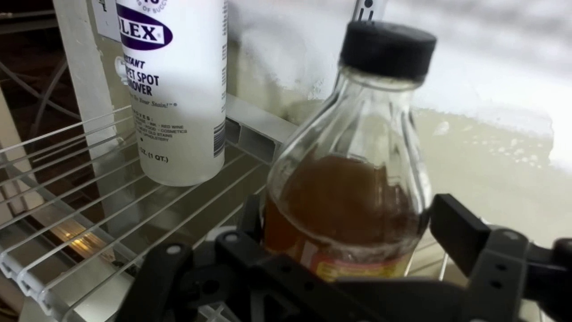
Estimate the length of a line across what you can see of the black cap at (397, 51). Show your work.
Actual size ≈ 3.0 cm
Endpoints: (344, 39), (430, 59)
Apparent size = √((430 - 344)² + (59 - 39)²) = 88 px
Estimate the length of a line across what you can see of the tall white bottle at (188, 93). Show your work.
Actual size ≈ 7.4 cm
Endpoints: (130, 93), (225, 93)
Apparent size = 225 - 130 = 95 px
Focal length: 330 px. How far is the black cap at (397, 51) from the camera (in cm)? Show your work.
Depth = focal length · actual size / apparent size = 330 · 3.0 / 88 = 11.2 cm
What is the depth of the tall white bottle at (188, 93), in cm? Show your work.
Depth = focal length · actual size / apparent size = 330 · 7.4 / 95 = 25.7 cm
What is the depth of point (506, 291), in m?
0.08
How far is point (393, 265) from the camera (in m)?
0.13
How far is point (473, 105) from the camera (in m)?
0.32
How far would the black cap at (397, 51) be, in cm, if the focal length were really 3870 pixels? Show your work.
Depth = focal length · actual size / apparent size = 3870 · 3.0 / 88 = 131.9 cm
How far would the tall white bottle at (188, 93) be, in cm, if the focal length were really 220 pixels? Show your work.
Depth = focal length · actual size / apparent size = 220 · 7.4 / 95 = 17.1 cm
